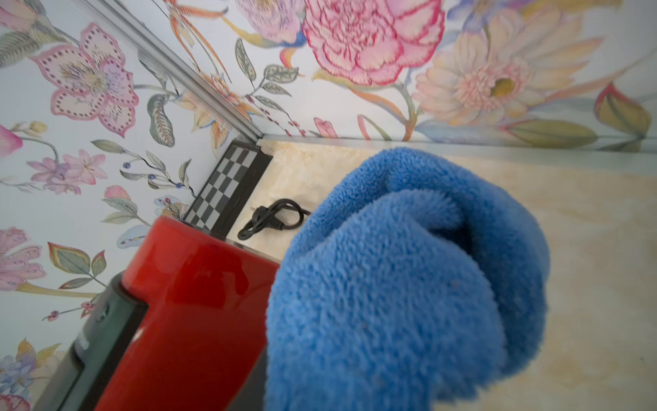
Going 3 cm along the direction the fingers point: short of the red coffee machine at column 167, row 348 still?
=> yes
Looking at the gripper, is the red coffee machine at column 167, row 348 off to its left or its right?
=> For alignment with the red coffee machine at column 167, row 348, the direction of travel is left.
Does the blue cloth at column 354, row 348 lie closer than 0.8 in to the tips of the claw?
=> no
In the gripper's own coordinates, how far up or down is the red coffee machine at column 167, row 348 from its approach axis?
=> The gripper's vertical error to the red coffee machine at column 167, row 348, expressed in its own frame, is 8.2 cm down.
